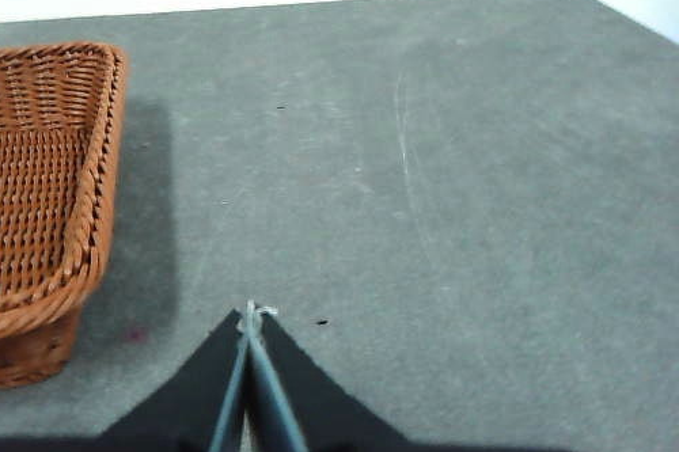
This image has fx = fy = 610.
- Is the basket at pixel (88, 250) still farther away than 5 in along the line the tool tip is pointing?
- No
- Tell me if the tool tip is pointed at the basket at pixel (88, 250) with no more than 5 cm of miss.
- No
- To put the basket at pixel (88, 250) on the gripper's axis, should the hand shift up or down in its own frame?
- Down
